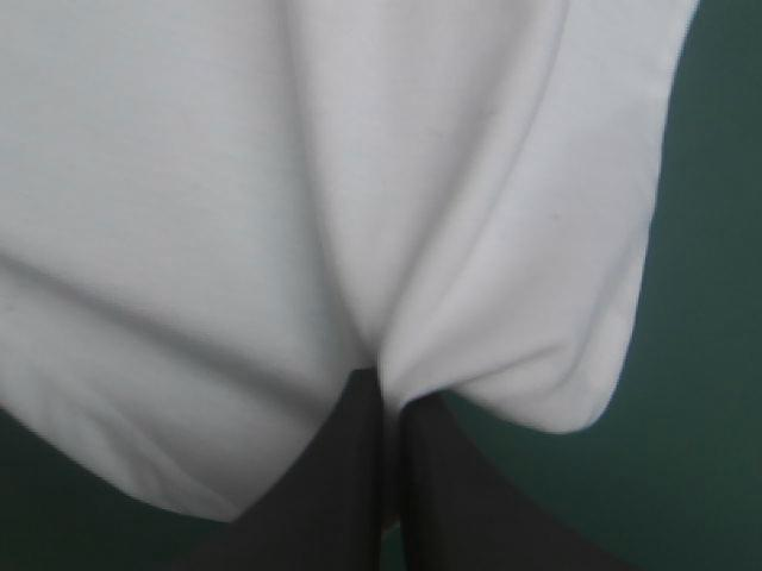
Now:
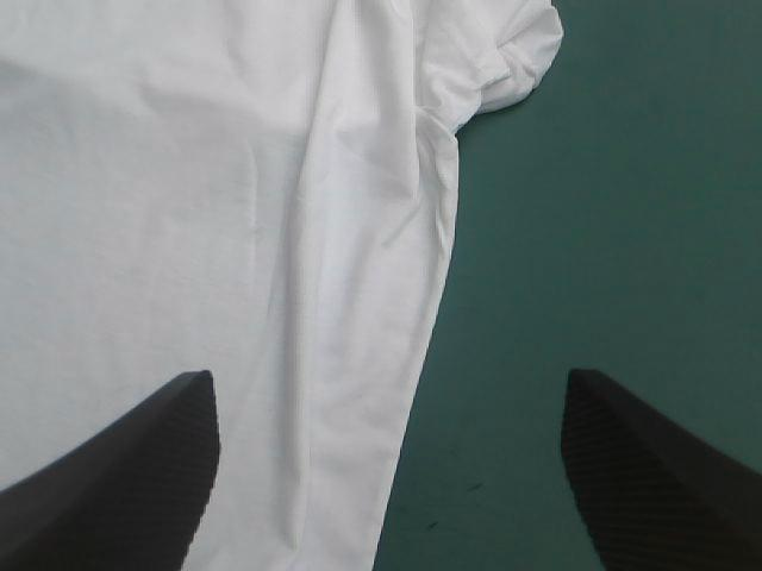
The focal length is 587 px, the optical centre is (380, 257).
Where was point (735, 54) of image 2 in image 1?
out of view
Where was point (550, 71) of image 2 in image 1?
out of view
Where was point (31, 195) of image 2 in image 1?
out of view
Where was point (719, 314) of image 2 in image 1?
out of view
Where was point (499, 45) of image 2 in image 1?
out of view
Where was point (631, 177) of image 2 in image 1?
out of view
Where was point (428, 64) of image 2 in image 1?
out of view
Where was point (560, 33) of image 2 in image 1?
out of view
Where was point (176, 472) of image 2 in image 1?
on the gripper
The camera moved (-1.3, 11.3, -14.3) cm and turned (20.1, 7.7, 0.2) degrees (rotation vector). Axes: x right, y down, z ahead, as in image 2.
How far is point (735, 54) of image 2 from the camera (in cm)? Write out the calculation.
Same point in image 1: out of view, so can't triangulate
Depth by eye ~ 44.7 cm
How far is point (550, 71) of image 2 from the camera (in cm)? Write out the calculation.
Same point in image 1: out of view, so can't triangulate
Depth by eye ~ 43.2 cm
